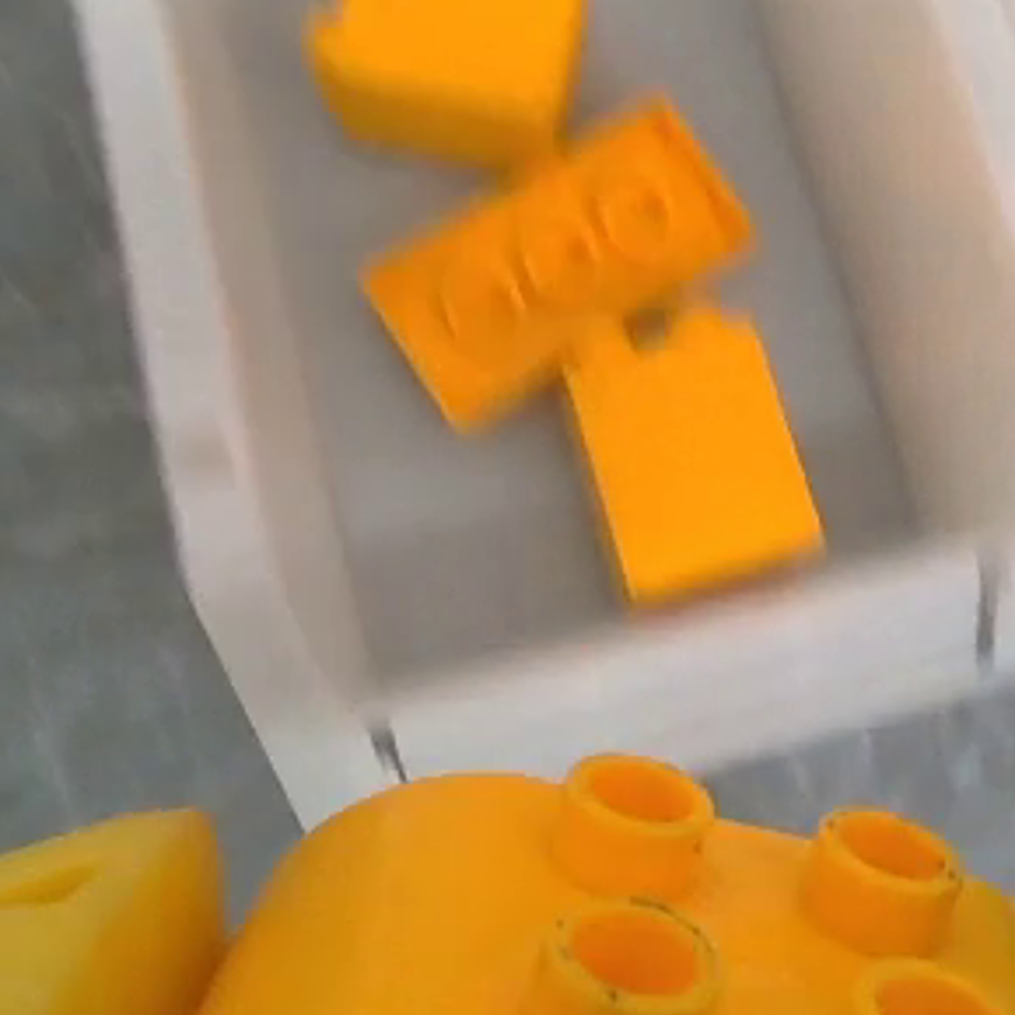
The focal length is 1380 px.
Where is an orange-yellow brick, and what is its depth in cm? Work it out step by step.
Pixel: (617, 222)
Edges: (406, 358), (706, 158)
Apparent size = sqrt((706 - 406)^2 + (358 - 158)^2) = 361 px
Actual size: about 6.4 cm
Depth = focal length * actual size / apparent size = 1380 * 6.4 / 361 = 24.5 cm
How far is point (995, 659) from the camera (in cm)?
21.0
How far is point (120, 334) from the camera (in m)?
0.243
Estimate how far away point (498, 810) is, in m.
0.084
